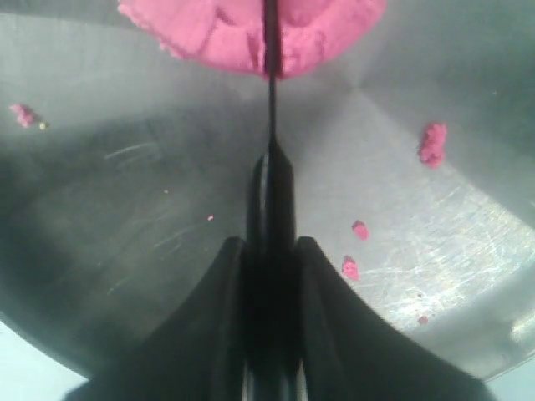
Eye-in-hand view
What's the distance from my viewpoint to the pink dough located at 431,150?
(1) 5 inches (2) 11 inches
1
